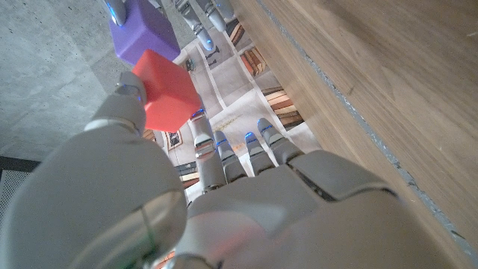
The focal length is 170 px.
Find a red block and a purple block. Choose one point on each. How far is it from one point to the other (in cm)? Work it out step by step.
Red block: pixel (173, 104), depth ≈ 11.9 cm
Purple block: pixel (145, 33), depth ≈ 13.8 cm
Difference across the image ≈ 6.5 cm
Depth difference = 13.8 − 11.9 = 1.9 cm
Straight-line distance = √(difference across the image² + depth difference²) = √(6.5² + 1.9²) = 6.8 cm
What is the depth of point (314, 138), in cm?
53.1
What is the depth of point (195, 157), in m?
0.653
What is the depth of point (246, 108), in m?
0.654
